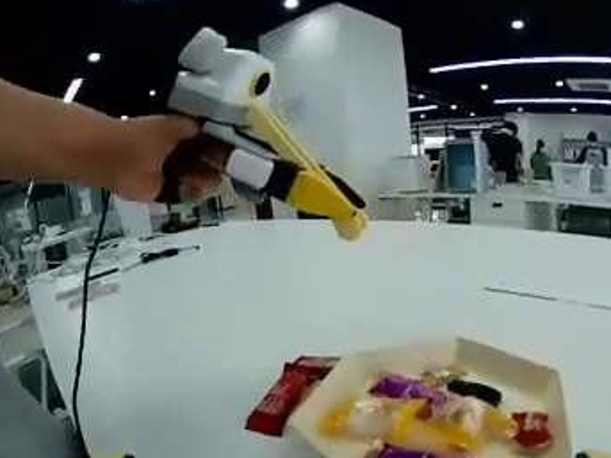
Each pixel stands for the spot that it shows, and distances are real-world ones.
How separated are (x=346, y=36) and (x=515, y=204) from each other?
6.689 feet

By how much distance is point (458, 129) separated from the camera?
5.65m

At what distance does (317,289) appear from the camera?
662mm

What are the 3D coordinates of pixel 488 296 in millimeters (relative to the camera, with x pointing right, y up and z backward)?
(284, -99, -524)

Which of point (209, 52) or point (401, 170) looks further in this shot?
point (401, 170)

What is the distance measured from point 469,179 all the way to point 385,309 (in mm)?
2198

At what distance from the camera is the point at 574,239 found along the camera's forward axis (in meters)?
0.86

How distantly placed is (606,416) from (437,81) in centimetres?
611.5

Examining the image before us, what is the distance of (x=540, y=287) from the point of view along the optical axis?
1.729 feet

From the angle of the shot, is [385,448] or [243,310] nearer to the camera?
[385,448]

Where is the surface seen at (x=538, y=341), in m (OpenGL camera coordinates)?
(0.270, -0.123, -0.359)

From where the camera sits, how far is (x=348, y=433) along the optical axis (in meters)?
0.25

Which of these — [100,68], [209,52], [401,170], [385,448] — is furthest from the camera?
[100,68]

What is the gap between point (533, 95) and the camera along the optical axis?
5179mm

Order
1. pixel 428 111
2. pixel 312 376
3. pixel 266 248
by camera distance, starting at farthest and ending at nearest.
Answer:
pixel 428 111 > pixel 266 248 > pixel 312 376

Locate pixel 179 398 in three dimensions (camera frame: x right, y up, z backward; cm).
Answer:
(-13.8, -16.9, -34.7)

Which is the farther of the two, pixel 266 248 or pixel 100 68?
pixel 100 68

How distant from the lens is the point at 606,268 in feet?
1.91

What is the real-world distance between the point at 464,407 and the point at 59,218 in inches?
275.08

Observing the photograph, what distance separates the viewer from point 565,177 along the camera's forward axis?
1.96 m

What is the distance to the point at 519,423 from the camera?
0.688 ft

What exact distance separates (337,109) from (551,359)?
9.818 feet

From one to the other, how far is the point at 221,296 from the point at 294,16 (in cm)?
353.6
